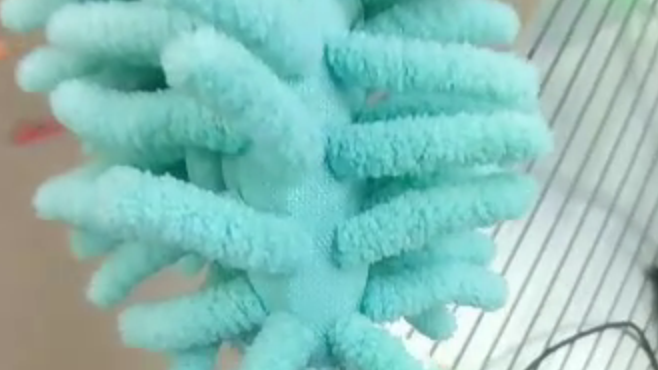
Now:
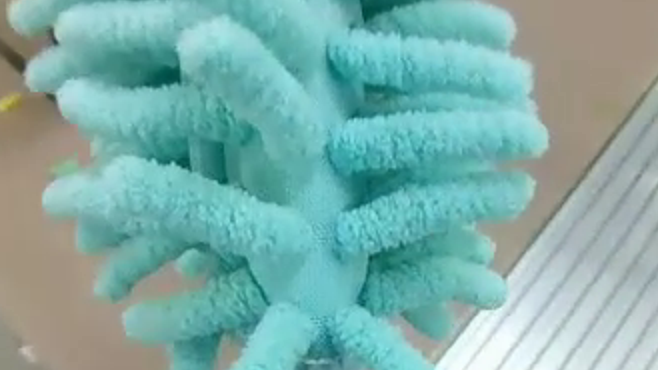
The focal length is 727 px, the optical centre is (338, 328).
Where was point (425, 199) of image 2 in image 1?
moved
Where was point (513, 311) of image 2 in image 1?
hidden
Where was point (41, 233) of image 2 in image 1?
out of view
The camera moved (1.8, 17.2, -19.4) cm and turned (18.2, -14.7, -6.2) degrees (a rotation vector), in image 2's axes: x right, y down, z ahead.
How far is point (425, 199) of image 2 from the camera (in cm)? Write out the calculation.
Same point in image 1: it moved, so can't triangulate
Depth by eye ≈ 10.4 cm
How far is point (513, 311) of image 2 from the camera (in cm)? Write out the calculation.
Same point in image 1: hidden, so can't triangulate
Depth by eye ≈ 82.7 cm
